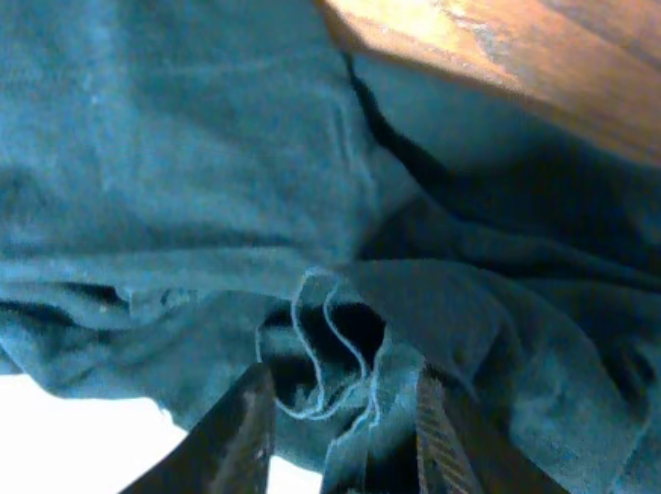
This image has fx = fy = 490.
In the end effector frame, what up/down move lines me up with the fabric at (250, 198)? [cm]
up 1.9 cm
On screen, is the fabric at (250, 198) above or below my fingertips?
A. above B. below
A
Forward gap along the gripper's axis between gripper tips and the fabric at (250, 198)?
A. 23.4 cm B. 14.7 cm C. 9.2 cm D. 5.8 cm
D
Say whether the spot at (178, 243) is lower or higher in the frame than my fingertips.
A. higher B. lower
A
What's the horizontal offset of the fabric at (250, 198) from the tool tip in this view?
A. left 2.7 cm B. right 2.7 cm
A
